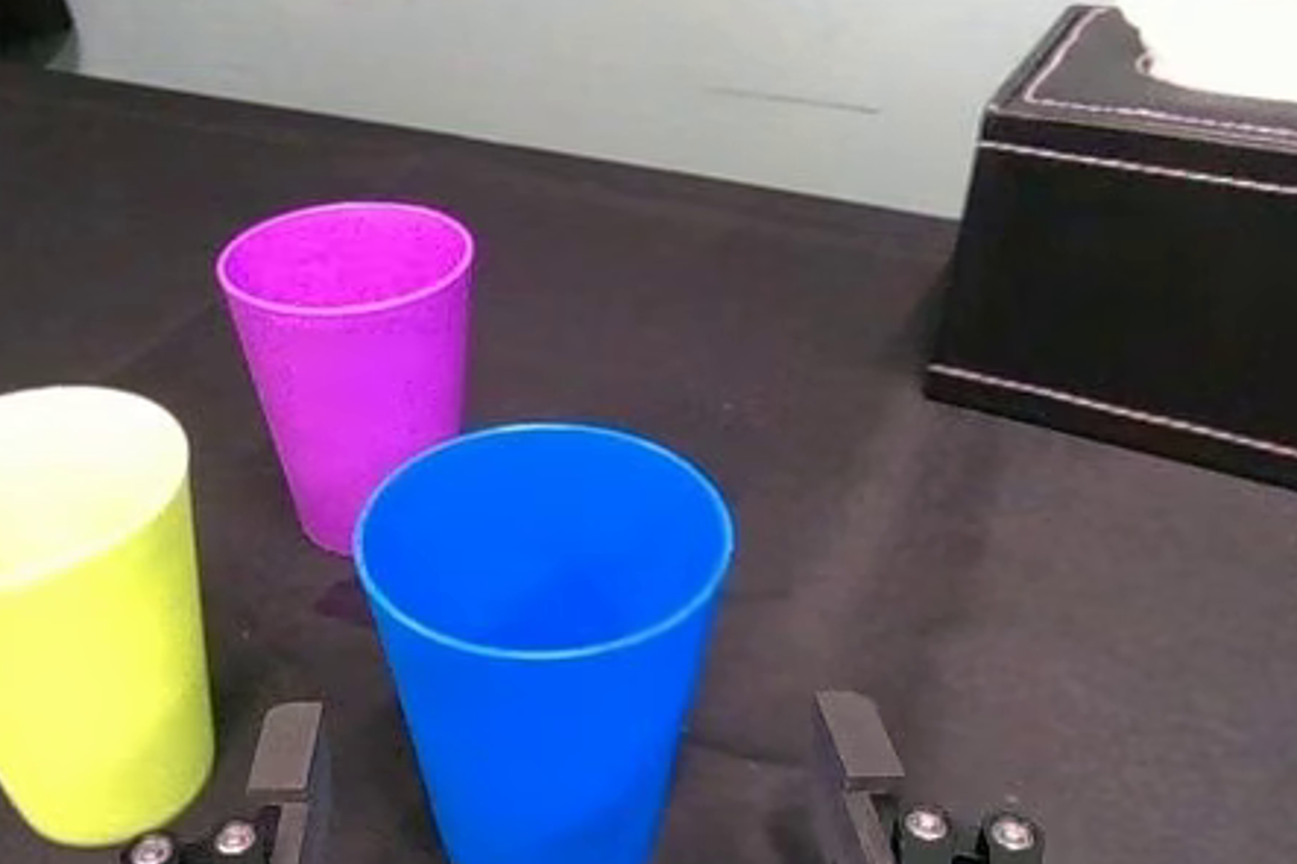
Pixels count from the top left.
width across the blue cup at <546, 563>: 5.4 centimetres.
the blue cup at <546, 563> length estimate: 8.9 centimetres.
3D distance between the blue cup at <546, 563> and the black leather tissue box at <1190, 267>: 20.8 centimetres.
